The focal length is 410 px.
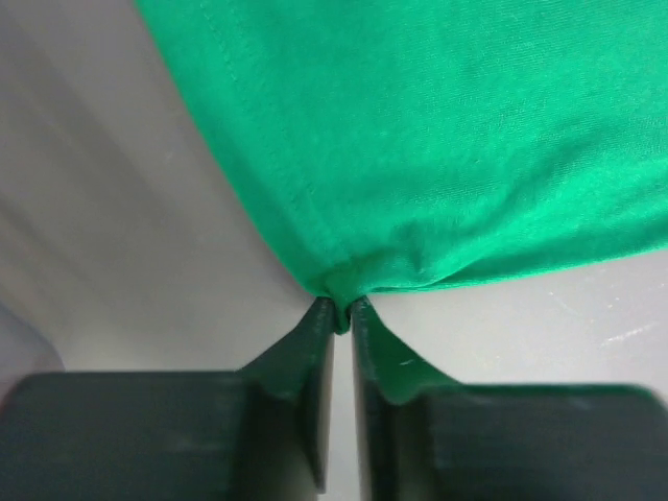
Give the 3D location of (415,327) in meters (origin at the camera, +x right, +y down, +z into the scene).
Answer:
(0.030, 0.030, 0.160)

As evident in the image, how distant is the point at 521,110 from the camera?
0.12 m

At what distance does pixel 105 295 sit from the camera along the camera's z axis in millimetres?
140

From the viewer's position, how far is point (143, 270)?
136 mm

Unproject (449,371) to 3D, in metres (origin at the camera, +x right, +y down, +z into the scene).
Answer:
(0.048, 0.052, 0.176)

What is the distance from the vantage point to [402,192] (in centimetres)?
12.9

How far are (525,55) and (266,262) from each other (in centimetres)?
9.8

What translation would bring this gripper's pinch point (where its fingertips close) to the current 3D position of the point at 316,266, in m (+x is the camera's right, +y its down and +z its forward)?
(-0.009, -0.014, -0.007)

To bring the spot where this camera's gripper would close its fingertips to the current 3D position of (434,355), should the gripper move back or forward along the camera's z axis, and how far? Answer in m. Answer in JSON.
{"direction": "forward", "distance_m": 0.021}

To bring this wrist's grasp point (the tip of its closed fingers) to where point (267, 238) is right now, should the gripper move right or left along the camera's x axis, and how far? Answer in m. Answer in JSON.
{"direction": "left", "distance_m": 0.024}

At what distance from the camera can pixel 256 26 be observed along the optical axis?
0.10m

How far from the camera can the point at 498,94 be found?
0.376ft

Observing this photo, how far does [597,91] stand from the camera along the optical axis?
115mm

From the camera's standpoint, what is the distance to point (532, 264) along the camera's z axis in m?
0.14

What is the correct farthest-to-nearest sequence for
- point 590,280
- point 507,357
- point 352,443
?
point 352,443, point 507,357, point 590,280

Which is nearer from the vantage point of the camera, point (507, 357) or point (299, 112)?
point (299, 112)

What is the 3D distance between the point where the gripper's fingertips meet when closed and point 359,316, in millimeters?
32

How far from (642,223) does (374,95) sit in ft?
0.34

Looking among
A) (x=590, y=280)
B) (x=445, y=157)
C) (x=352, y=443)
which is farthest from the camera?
(x=352, y=443)

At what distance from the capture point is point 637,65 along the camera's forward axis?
0.363ft

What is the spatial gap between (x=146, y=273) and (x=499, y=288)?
0.13m

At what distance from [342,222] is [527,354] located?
0.10m

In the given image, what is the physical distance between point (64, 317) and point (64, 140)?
2.65 inches

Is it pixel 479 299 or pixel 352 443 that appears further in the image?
pixel 352 443

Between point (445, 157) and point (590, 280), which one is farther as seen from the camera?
point (590, 280)

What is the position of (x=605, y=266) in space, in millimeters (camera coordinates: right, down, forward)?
(100, 6, 151)

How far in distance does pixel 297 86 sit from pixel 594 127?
0.287ft
